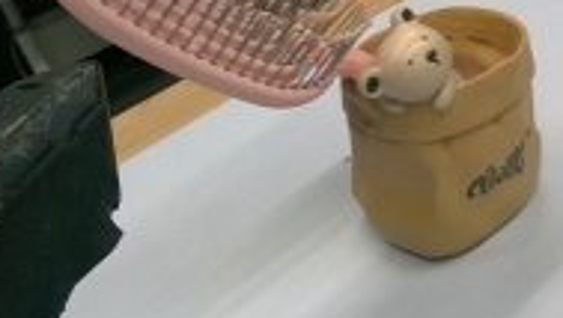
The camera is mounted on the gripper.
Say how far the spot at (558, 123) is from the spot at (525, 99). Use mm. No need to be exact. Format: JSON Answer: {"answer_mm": 82}
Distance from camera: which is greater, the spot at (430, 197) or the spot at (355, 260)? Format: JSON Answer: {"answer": "spot at (355, 260)"}
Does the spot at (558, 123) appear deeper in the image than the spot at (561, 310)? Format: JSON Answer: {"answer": true}
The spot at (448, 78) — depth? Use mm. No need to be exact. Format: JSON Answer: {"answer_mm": 219}
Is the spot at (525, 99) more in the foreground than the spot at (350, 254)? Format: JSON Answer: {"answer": true}
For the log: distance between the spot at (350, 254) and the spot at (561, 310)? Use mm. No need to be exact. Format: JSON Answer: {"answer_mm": 92}
